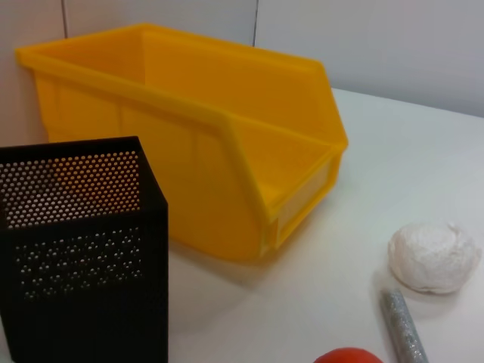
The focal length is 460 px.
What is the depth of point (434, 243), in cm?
30.2
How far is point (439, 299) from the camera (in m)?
0.315
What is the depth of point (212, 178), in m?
0.292
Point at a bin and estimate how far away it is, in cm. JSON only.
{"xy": [251, 121], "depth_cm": 40.9}
